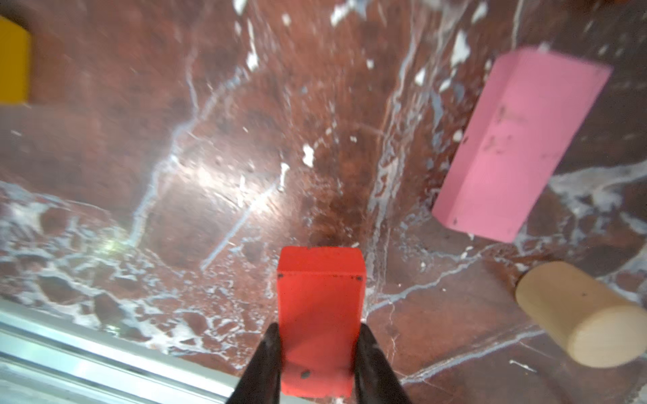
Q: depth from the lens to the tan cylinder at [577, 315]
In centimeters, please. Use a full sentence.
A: The tan cylinder at [577, 315] appears at a camera distance of 8.9 cm.
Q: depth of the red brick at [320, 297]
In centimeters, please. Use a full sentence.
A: The red brick at [320, 297] appears at a camera distance of 7.6 cm.
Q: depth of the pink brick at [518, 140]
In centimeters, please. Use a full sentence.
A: The pink brick at [518, 140] appears at a camera distance of 7.9 cm.
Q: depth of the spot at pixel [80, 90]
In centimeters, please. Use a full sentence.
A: The spot at pixel [80, 90] appears at a camera distance of 9.8 cm.
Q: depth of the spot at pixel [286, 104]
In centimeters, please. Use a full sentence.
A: The spot at pixel [286, 104] appears at a camera distance of 9.5 cm.
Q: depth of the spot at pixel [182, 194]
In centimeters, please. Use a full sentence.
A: The spot at pixel [182, 194] appears at a camera distance of 11.1 cm.
